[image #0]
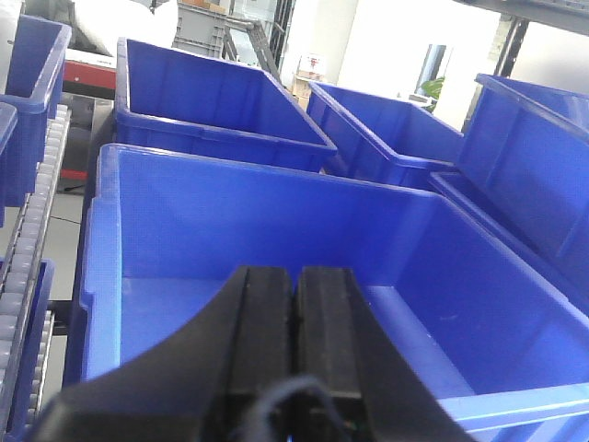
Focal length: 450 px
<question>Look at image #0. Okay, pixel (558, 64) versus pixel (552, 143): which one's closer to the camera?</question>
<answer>It looks like pixel (552, 143) is nearer.</answer>
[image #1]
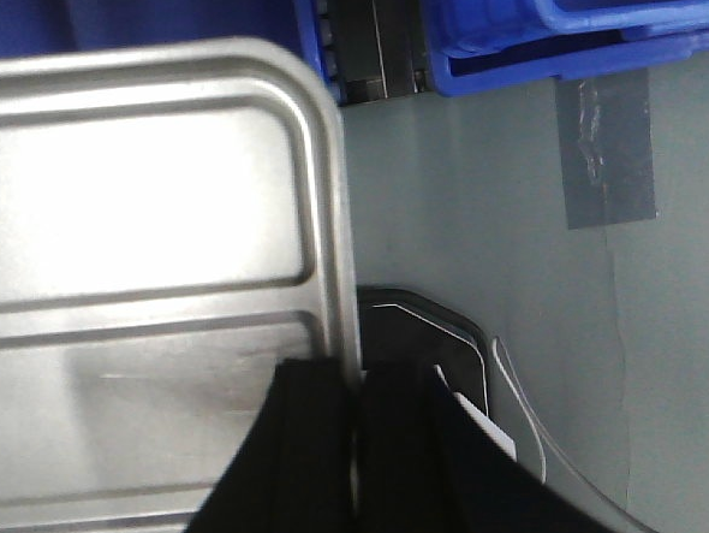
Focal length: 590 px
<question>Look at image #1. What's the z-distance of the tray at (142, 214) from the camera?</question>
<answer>I'd estimate 10.7 cm.</answer>
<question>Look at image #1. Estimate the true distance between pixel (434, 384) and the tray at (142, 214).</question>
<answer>Looks like 6.2 cm.</answer>
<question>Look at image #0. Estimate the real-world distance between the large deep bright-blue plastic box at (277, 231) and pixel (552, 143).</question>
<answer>My estimate is 42.0 cm.</answer>
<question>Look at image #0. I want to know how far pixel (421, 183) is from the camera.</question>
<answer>Close to 76.7 cm.</answer>
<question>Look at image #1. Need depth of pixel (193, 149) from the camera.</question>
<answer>I'd estimate 10.5 cm.</answer>
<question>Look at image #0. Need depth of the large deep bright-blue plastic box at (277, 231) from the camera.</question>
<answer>Roughly 59.6 cm from the viewpoint.</answer>
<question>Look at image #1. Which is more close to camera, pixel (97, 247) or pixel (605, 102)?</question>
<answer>Pixel (97, 247) is in front.</answer>
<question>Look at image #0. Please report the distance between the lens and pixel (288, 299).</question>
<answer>About 10.3 cm.</answer>
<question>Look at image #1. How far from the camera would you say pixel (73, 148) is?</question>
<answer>About 10.8 cm.</answer>
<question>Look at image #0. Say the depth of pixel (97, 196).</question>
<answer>38.9 cm, roughly.</answer>
